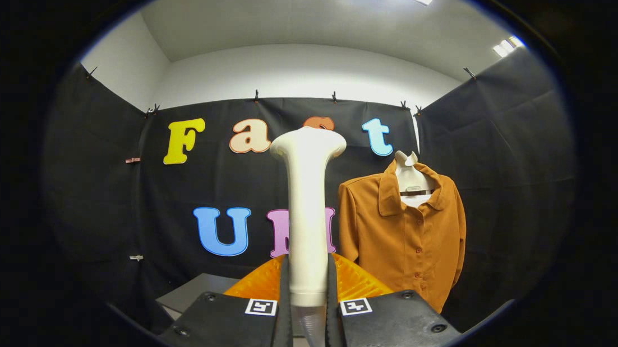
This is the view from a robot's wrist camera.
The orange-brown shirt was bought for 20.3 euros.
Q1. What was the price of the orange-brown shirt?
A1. 20.3 euros

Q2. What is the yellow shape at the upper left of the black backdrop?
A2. It is a large letter F.

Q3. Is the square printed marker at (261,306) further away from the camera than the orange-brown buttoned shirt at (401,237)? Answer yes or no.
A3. no

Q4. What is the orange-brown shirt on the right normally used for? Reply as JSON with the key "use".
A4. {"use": "wearing on the upper body as clothing"}

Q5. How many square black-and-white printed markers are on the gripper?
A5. Two markers

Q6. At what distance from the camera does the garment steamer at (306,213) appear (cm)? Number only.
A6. 13.2

